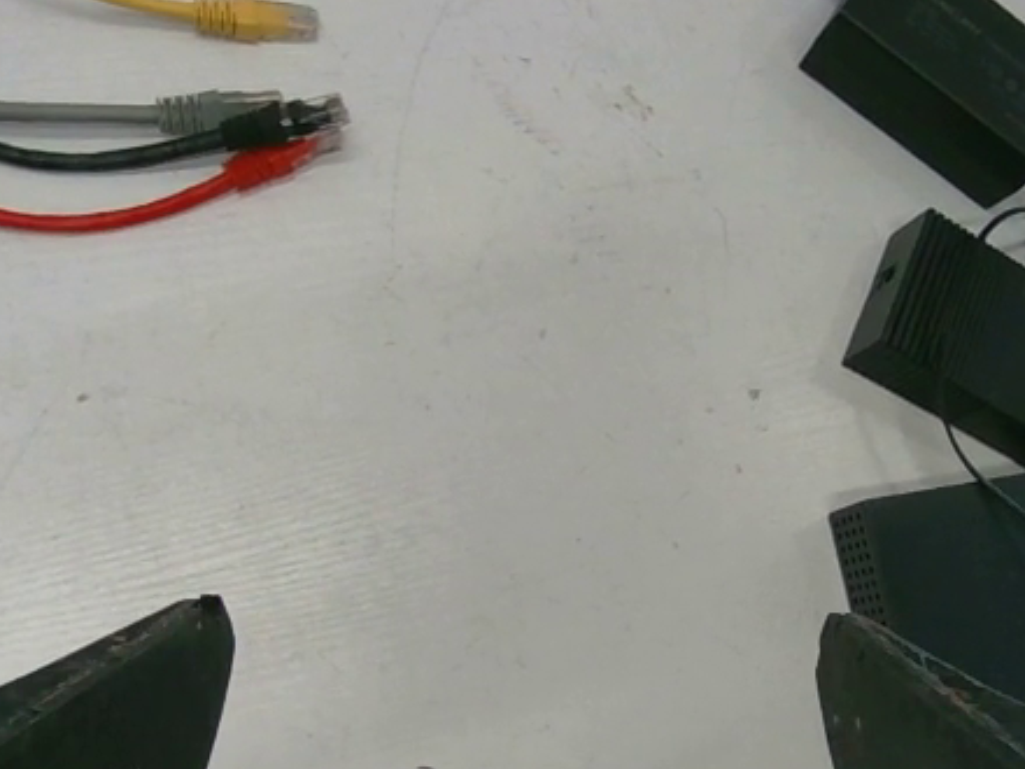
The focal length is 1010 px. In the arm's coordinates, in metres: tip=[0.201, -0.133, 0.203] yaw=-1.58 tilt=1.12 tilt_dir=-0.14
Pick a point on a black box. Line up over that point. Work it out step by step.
Black box: at (925, 57)
Spot straight below the gripper: (389, 686)
Offset right in the image ~ 0.197 m
Offset up in the image ~ 0.248 m
Image right, in the arm's axes = (cos(yaw), sin(yaw)) = (cos(-1.58), sin(-1.58)) = (-0.009, -1.000)
Image up, in the arm's axes = (-sin(yaw), cos(yaw)) = (1.000, -0.009)
Move = offset right * image right + offset up * image up = 0.197 * (-0.009, -1.000) + 0.248 * (1.000, -0.009) = (0.246, -0.199) m
Goal = tip + move = (0.201, -0.133) + (0.246, -0.199) = (0.447, -0.332) m
Length of the move = sqrt(0.246**2 + (-0.199)**2) = 0.316 m
Lined up before the move (within 0.02 m)? 0.316 >= 0.02, so no
